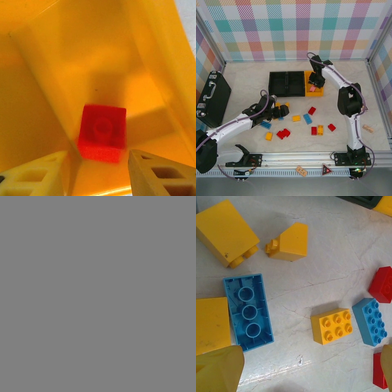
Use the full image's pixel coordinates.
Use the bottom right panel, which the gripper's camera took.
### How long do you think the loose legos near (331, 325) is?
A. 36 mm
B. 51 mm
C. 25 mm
B

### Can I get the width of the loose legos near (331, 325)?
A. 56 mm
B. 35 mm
B

